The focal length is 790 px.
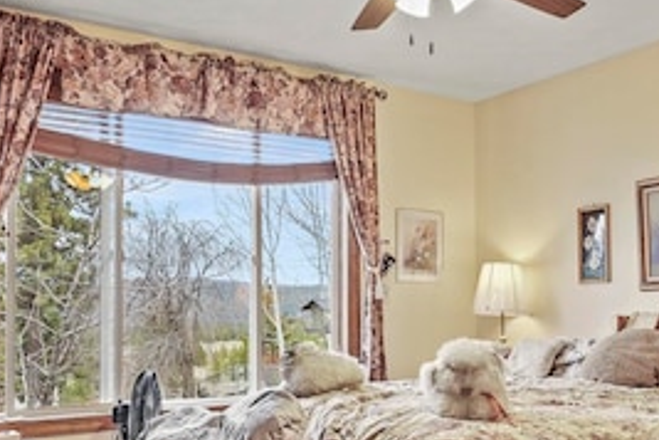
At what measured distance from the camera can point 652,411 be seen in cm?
297

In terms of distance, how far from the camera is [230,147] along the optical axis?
5322mm

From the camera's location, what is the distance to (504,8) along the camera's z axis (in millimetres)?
4324

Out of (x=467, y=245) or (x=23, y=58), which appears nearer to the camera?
(x=23, y=58)

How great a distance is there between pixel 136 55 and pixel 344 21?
1225 millimetres

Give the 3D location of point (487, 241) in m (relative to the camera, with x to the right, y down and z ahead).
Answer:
(1.24, 0.17, 6.06)

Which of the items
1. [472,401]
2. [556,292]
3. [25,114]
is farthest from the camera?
[556,292]

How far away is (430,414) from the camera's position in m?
2.75

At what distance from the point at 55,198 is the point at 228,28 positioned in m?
1.39

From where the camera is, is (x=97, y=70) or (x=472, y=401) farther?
(x=97, y=70)

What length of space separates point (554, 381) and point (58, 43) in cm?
324

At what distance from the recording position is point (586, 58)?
16.8 ft

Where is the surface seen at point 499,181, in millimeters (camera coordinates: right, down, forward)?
(1312, -284, 6001)

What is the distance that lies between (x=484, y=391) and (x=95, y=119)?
3.13 metres

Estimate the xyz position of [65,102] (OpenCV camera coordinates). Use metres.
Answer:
(-1.42, -0.61, 4.72)

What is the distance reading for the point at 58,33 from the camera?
4.68 m

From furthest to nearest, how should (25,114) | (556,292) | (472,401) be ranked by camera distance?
1. (556,292)
2. (25,114)
3. (472,401)

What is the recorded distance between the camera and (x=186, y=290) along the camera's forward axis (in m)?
5.10

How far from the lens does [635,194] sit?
4.86m

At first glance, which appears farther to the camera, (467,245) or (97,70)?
(467,245)

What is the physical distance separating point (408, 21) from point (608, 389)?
231 cm

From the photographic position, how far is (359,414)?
291 centimetres

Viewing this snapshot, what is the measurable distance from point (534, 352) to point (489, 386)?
1935 millimetres
